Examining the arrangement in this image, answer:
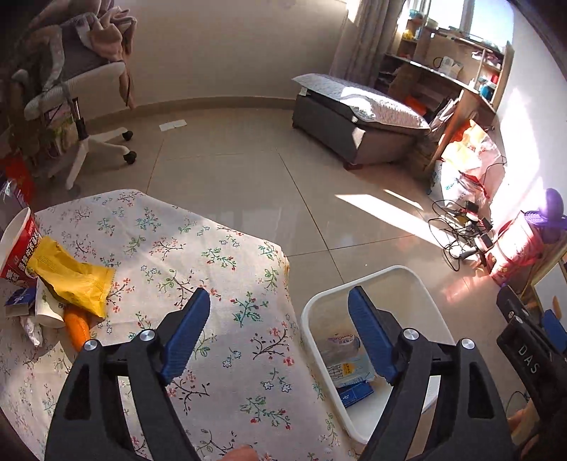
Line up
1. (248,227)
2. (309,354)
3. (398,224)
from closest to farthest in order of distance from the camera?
(309,354), (248,227), (398,224)

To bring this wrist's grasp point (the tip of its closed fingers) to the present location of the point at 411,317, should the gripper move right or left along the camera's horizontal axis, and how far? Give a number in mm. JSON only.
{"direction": "right", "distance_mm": 229}

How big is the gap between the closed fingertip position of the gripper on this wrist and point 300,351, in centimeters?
12.3

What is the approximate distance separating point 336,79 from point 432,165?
749 mm

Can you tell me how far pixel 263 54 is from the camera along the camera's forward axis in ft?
3.745

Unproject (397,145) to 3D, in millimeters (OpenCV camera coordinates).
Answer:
(644, -491, 1003)

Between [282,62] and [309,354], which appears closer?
[309,354]

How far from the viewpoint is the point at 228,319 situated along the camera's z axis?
0.218 metres

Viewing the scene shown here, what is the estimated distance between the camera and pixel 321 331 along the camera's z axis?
1.270 feet

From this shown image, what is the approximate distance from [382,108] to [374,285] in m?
0.849

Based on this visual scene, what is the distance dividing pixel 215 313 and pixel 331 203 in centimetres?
67.4

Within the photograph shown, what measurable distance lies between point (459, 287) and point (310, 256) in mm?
637

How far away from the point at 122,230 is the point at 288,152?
88.7cm

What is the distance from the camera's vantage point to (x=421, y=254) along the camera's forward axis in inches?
27.97

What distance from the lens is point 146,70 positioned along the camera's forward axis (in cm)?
96.2

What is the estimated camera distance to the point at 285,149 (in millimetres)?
1031

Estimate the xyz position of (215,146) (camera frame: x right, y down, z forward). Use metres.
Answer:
(-0.313, -0.430, 0.970)

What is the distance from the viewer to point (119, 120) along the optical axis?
113.2 cm

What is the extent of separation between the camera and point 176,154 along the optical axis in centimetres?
89.1

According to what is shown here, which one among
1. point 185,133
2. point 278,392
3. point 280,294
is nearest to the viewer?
point 278,392

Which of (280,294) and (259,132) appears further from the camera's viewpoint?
(259,132)

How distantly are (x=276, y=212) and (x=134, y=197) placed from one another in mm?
474

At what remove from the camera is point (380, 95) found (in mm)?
912

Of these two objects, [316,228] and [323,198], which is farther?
[323,198]

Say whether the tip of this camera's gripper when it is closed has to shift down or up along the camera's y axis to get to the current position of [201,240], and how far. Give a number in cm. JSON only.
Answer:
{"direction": "up", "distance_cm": 2.7}

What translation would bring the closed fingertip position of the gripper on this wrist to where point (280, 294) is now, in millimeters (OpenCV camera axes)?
(2, 38, 132)

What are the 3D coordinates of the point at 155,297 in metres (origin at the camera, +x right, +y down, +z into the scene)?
(-0.149, 0.075, 0.224)
